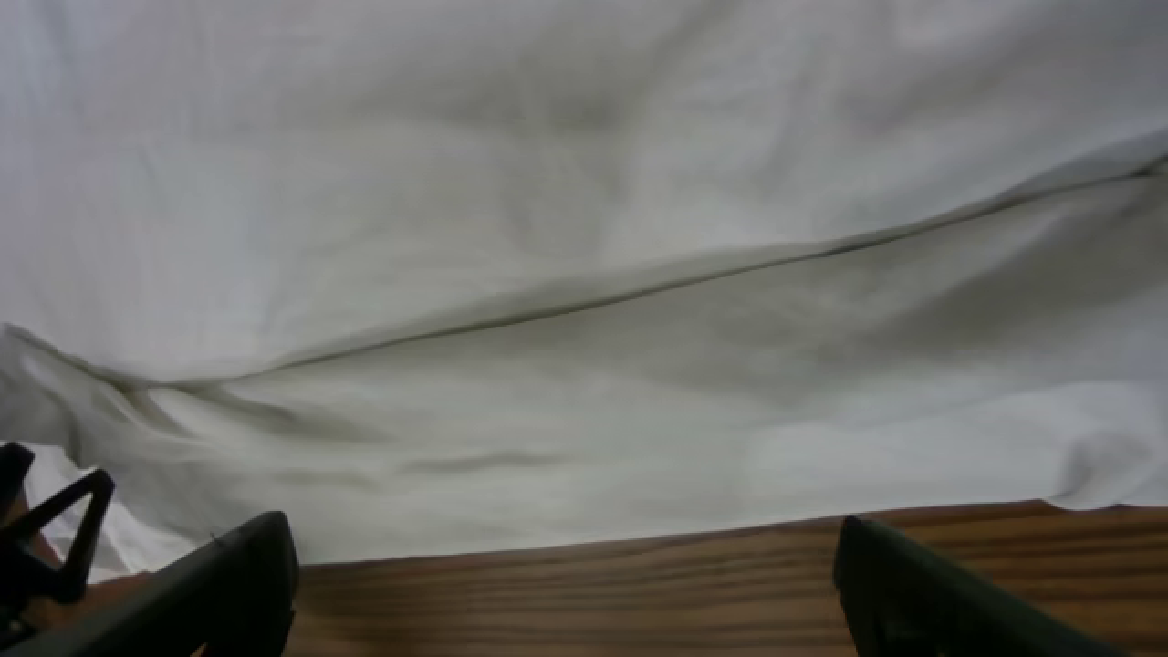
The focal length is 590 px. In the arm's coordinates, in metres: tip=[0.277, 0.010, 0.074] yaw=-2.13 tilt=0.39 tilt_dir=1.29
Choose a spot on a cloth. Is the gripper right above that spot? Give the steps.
Cloth: pixel (488, 274)
Where the gripper would land: (694, 304)
Gap right in the image ≈ -0.065 m
Gap up in the image ≈ -0.003 m
Image right, in the arm's axes = (cos(yaw), sin(yaw)) = (cos(-2.13), sin(-2.13)) = (-0.531, -0.848)
Image up, in the arm's axes = (-sin(yaw), cos(yaw)) = (0.848, -0.531)
Move = gap right · image right + gap up · image up = -0.065 · (-0.531, -0.848) + (-0.003) · (0.848, -0.531) = (0.032, 0.057) m
Goal = tip + move = (0.277, 0.010) + (0.032, 0.057) = (0.309, 0.067) m
Length of the move = √(0.032² + 0.057²) = 0.065 m
Lined up (within 0.02 m)? 0.065 ≥ 0.02, so no
